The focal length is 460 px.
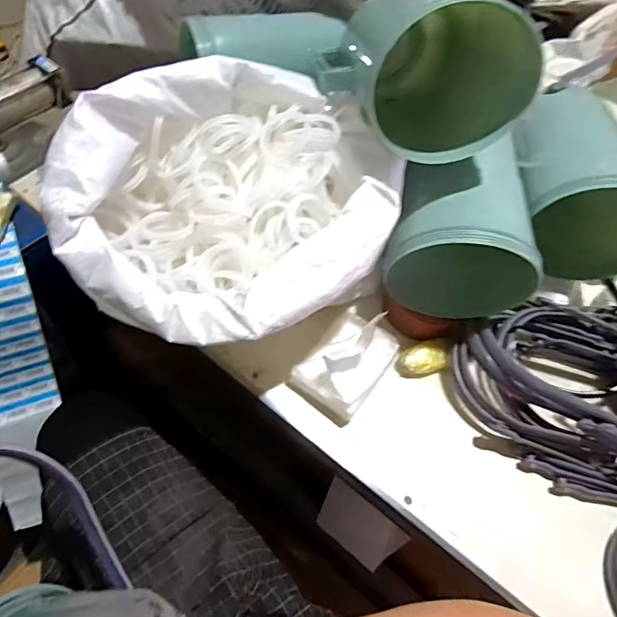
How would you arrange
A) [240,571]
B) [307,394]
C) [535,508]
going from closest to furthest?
1. [240,571]
2. [307,394]
3. [535,508]

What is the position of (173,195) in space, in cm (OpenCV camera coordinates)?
(-16.3, -13.7, 53.0)

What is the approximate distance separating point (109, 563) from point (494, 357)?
47.7cm

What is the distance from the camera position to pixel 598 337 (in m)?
0.688

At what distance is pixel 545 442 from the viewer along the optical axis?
600 mm

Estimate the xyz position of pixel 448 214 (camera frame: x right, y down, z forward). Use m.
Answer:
(0.159, -0.111, 0.561)

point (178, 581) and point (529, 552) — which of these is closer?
point (178, 581)

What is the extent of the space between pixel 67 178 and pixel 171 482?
333 mm

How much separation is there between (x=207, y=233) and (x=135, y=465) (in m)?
0.273

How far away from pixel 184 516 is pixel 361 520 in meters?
0.394

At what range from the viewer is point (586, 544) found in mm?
600

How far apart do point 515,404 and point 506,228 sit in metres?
0.212

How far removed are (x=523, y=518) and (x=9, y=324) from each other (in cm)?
70.9

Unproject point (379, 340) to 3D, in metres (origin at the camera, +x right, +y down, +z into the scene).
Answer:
(0.086, 0.039, 0.605)

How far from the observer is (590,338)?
2.236 ft

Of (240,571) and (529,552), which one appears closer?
(240,571)

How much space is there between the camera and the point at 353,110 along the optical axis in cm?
57.8

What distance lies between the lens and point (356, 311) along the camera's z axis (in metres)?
0.676

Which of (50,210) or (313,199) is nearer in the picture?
(50,210)

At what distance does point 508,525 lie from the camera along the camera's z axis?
25.61 inches

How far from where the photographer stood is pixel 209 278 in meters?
0.513

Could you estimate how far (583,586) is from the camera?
1.938ft

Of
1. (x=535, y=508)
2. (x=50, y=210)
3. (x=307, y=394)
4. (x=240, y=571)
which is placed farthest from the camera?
(x=535, y=508)
